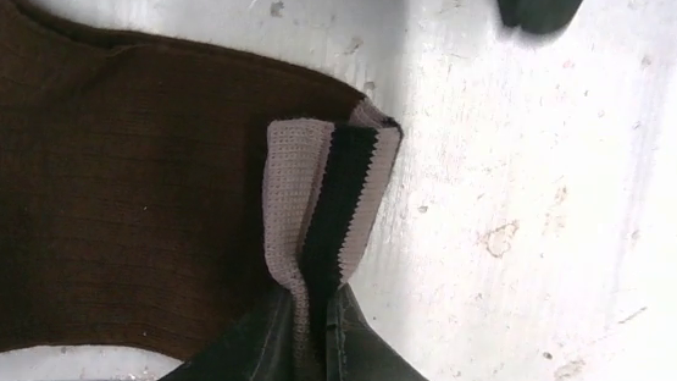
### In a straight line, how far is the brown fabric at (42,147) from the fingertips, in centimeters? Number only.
7.8

